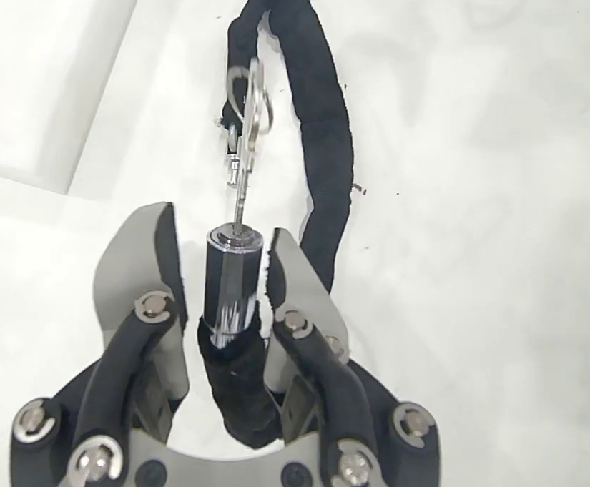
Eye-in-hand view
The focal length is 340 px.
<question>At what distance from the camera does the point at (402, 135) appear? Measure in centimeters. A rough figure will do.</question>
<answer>Roughly 27 cm.</answer>
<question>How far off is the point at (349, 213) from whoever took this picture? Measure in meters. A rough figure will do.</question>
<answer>Roughly 0.25 m.</answer>
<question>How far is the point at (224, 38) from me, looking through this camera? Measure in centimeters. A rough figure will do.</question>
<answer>Roughly 25 cm.</answer>
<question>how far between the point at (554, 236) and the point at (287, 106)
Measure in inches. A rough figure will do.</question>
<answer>Roughly 8 in.</answer>
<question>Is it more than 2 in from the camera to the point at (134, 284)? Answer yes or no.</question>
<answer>Yes.</answer>
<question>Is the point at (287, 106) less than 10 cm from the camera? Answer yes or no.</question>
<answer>No.</answer>
